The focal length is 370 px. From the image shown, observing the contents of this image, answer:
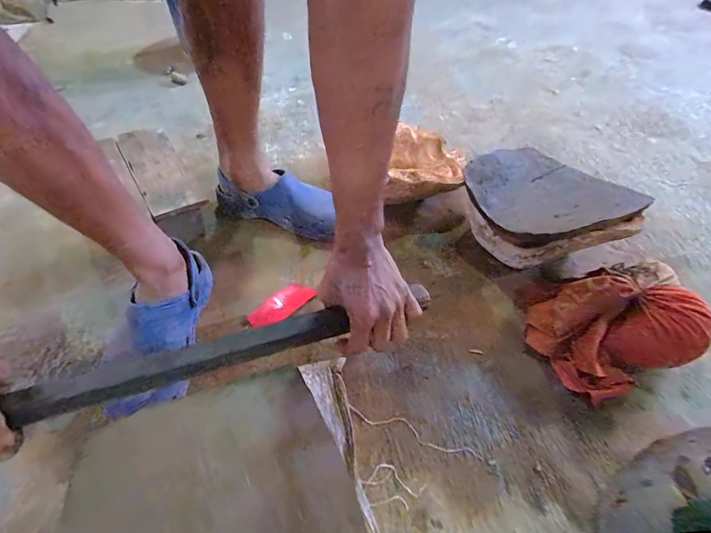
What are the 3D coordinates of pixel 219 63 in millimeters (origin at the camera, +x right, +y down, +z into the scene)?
(-183, -271, 489)

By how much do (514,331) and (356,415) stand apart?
0.887 feet

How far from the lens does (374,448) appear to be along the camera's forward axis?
17.80 inches

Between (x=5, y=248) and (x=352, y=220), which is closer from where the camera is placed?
(x=352, y=220)

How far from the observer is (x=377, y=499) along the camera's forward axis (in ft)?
1.372

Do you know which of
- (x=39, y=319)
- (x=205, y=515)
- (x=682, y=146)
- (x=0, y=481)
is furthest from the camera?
(x=682, y=146)

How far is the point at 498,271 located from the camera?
0.641 metres

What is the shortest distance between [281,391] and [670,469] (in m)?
0.438

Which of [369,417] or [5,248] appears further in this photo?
[5,248]

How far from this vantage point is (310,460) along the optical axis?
0.355 meters

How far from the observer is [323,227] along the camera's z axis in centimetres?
66.1

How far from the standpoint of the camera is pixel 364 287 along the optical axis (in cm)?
40.0

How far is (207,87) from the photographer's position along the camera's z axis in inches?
20.21

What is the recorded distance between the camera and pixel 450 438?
18.42 inches

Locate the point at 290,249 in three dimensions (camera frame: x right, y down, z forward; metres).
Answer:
(-0.117, -0.030, 0.657)

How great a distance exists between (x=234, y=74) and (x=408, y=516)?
0.590 metres

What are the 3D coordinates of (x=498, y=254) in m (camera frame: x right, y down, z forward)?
(0.243, -0.020, 0.646)

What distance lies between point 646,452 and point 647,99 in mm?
1059

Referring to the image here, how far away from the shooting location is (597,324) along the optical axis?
1.736 ft

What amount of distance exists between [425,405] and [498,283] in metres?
0.251

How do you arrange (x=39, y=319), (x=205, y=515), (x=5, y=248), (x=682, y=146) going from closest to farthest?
(x=205, y=515) < (x=39, y=319) < (x=5, y=248) < (x=682, y=146)

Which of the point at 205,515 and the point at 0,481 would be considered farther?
the point at 0,481

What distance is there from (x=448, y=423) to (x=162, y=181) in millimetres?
607
